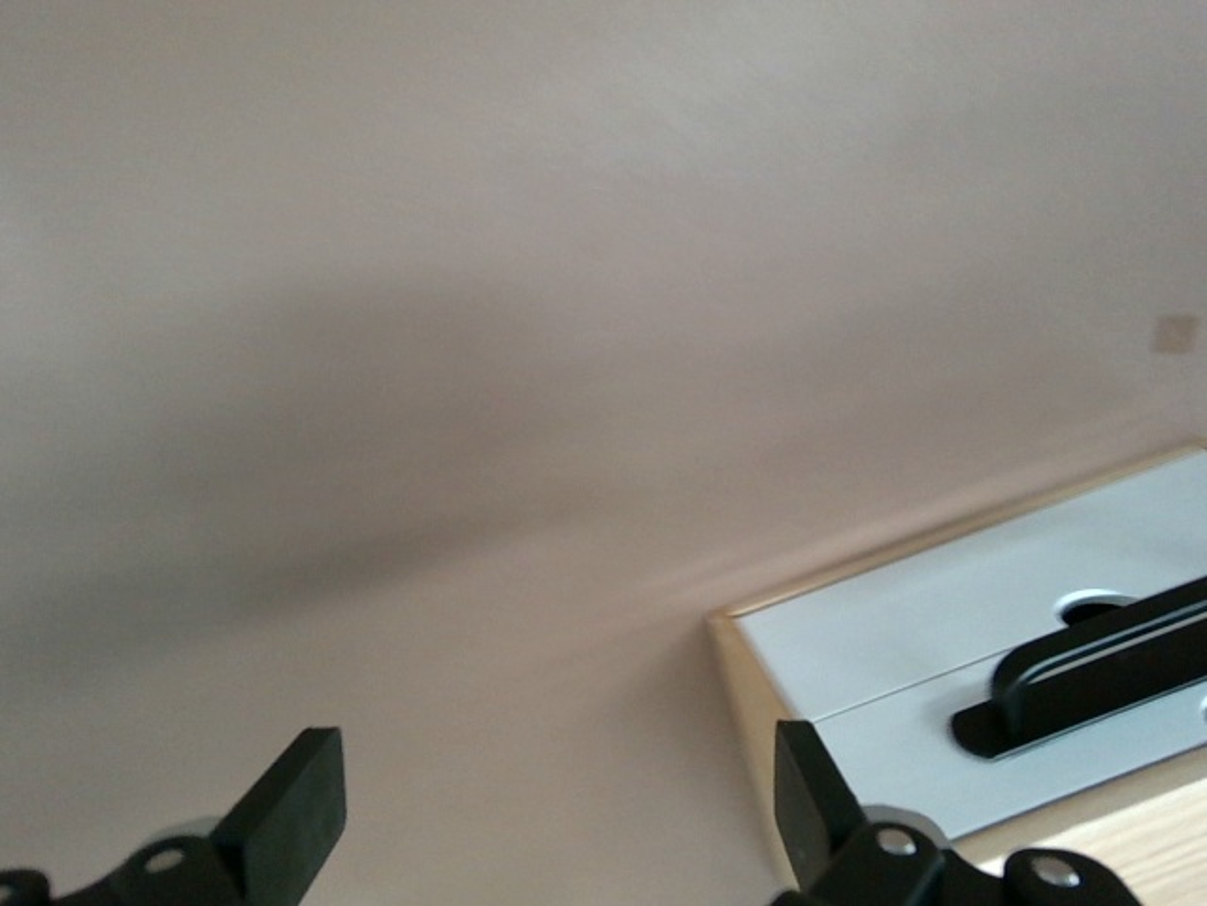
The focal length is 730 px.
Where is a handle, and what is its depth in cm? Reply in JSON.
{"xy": [1096, 682], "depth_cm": 30.9}
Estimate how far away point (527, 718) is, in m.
0.448
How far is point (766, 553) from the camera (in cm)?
44.1
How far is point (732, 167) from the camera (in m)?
0.361
